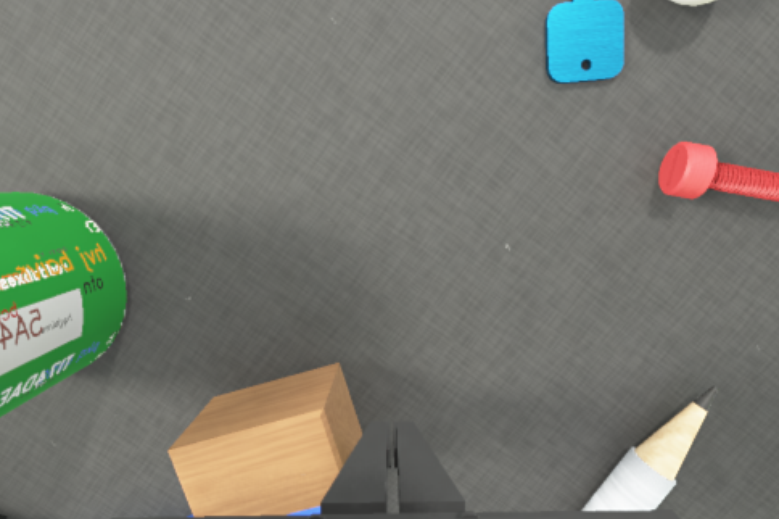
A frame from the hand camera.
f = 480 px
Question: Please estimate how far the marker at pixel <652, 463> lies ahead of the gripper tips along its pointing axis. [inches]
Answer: 0.7 inches

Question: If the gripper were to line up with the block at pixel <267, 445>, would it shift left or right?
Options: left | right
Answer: left

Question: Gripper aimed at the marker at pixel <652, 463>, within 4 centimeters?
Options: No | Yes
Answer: No

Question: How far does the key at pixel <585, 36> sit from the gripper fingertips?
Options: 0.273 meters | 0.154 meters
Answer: 0.154 meters

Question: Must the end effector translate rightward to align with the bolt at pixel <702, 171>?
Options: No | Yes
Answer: Yes

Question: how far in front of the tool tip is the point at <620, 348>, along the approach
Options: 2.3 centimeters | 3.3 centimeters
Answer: 3.3 centimeters

